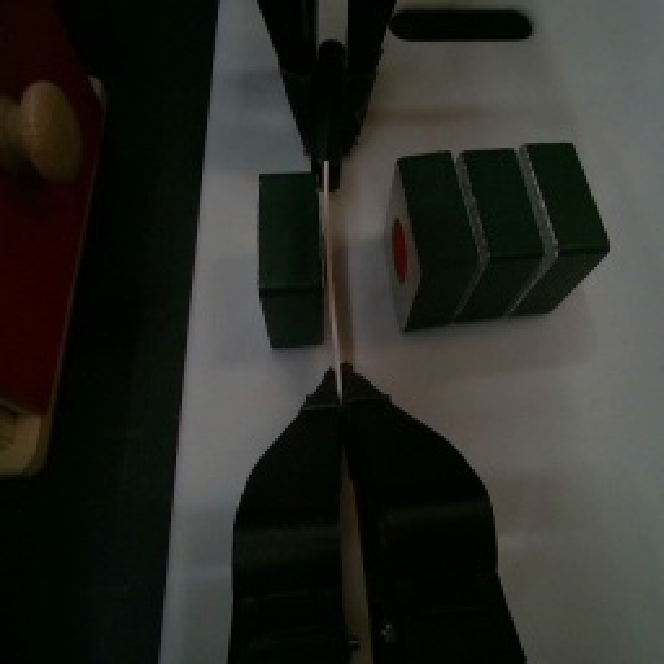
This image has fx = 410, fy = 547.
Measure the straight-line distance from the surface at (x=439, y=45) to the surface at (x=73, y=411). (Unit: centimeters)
around 22.7 cm

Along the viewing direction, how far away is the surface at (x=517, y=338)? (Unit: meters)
around 0.175 m

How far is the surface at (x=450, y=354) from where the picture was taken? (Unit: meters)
around 0.172 m

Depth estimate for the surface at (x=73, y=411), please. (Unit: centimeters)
around 16.5 cm

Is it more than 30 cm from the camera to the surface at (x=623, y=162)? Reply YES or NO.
NO

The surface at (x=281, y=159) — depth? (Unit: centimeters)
around 20.1 cm

